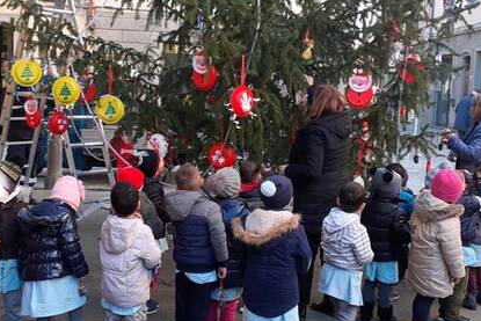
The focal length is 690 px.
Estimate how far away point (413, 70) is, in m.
5.930
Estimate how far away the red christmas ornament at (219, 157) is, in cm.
567.2
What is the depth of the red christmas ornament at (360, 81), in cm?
580.9
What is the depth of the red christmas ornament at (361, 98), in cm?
583.6
